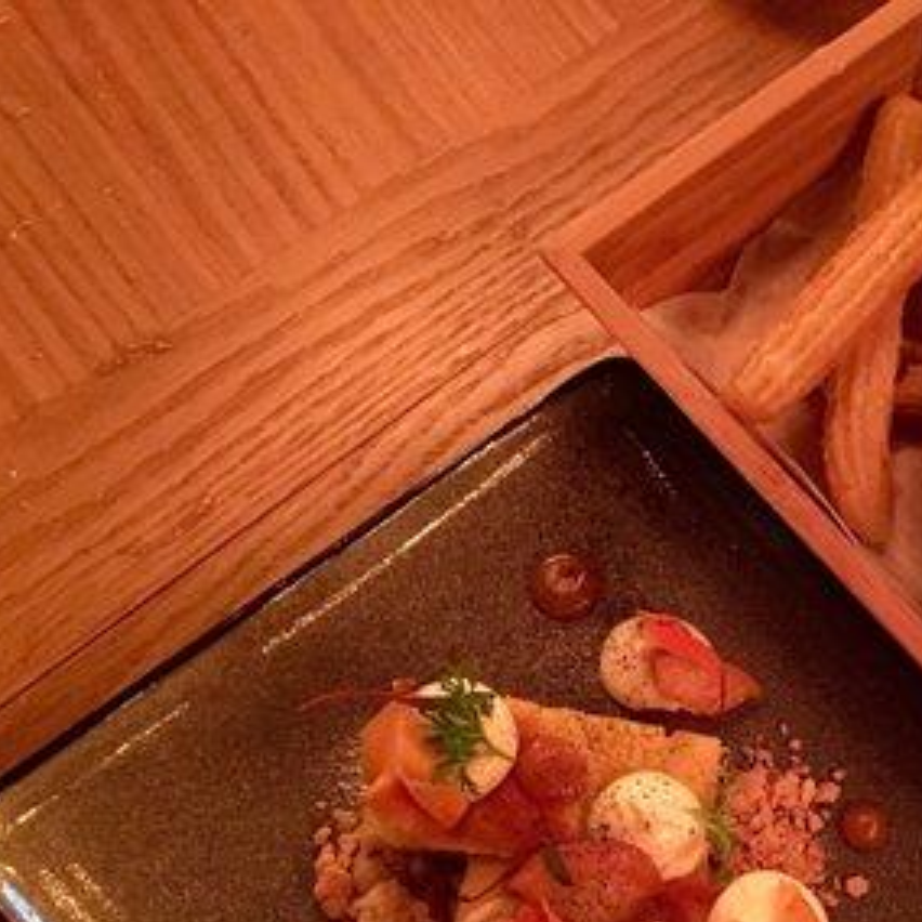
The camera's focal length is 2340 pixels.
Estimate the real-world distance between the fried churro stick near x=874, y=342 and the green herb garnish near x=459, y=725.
6 in
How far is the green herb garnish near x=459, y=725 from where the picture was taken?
22 in
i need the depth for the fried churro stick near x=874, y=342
23 in
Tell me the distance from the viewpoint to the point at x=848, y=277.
23 in
